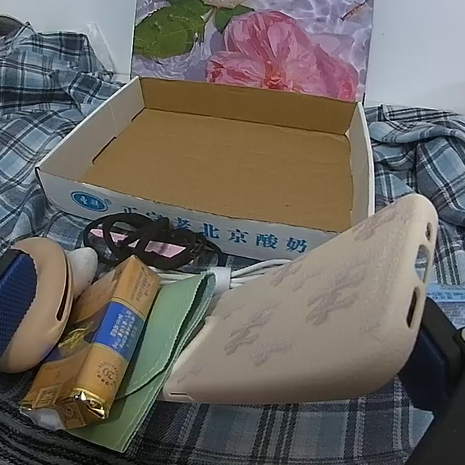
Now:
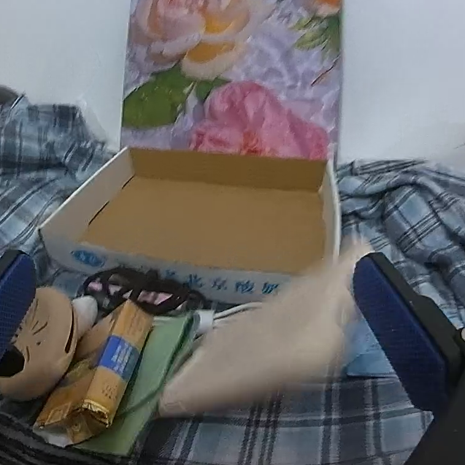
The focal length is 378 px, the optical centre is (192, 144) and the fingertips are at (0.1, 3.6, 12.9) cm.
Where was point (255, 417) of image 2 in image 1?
[271, 402]
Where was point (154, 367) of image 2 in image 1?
[161, 340]
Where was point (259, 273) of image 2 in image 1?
[283, 227]
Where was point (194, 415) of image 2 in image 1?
[201, 403]
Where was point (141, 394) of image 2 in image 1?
[143, 375]
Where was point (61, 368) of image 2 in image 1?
[52, 337]
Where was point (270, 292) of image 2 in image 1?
[296, 249]
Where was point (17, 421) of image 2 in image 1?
[3, 399]
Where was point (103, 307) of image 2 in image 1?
[104, 258]
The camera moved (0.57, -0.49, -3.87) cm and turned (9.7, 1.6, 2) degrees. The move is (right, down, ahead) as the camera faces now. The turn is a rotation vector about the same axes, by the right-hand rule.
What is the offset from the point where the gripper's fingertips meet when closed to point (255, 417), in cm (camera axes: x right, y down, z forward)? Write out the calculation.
Match in image 1: (271, 402)
Lens distortion: too large to triangulate
Estimated depth ≈ 16.9 cm
Right of the camera ≈ 3.5 cm
Down from the camera ≈ 15.3 cm
Offset = (right, down, depth) − fingertips = (3.5, 15.3, 16.9) − (0.1, 3.6, 12.9) = (3.4, 11.7, 4.0) cm
Between the fingers? no
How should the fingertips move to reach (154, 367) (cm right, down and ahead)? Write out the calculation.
Match in image 1: (161, 340)
Lens distortion: too large to triangulate
Estimated depth ≈ 16.6 cm
Right of the camera ≈ -1.9 cm
Down from the camera ≈ 11.2 cm
Offset = (right, down, depth) − fingertips = (-1.9, 11.2, 16.6) − (0.1, 3.6, 12.9) = (-2.0, 7.6, 3.7) cm
Between the fingers? no
